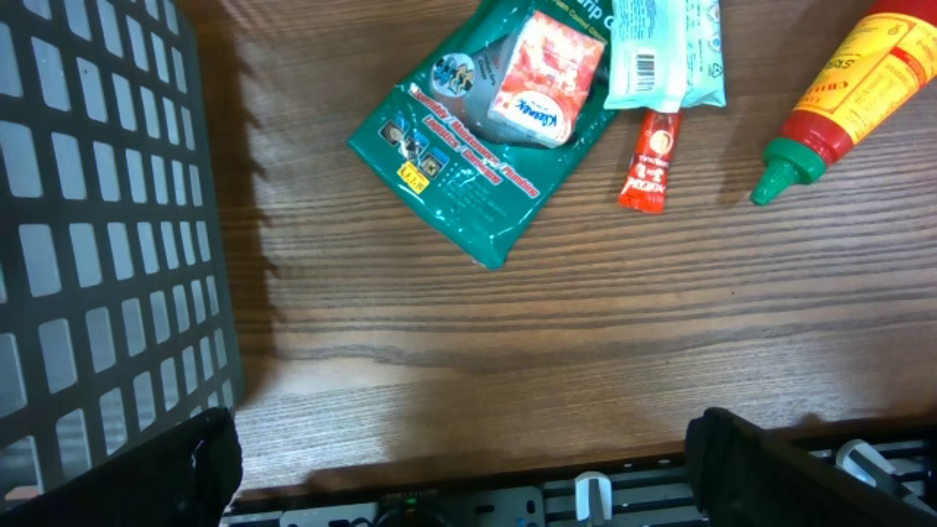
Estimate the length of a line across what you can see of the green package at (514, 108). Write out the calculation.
Actual size ≈ 12.6 cm
Opposite edges: (436, 49), (581, 159)
Size in the image = sqrt((581 - 436)^2 + (159 - 49)^2) = 182 px
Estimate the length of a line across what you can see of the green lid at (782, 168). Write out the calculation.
Actual size ≈ 3.2 cm
Opposite edges: (770, 142), (790, 185)
Size in the image = sqrt((790 - 770)^2 + (185 - 142)^2) = 47 px
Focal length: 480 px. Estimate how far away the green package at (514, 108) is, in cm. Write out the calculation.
Depth = focal length * actual size / size in the image = 480 * 12.6 / 182 = 33.2 cm
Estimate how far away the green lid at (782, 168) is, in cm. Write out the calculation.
Depth = focal length * actual size / size in the image = 480 * 3.2 / 47 = 32.7 cm
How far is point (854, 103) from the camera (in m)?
0.30
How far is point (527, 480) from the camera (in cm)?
36.0
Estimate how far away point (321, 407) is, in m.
0.37
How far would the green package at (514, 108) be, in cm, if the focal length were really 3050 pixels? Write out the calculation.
Depth = focal length * actual size / size in the image = 3050 * 12.6 / 182 = 211.2 cm
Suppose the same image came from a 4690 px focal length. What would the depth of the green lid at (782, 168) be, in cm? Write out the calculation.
Depth = focal length * actual size / size in the image = 4690 * 3.2 / 47 = 319.3 cm
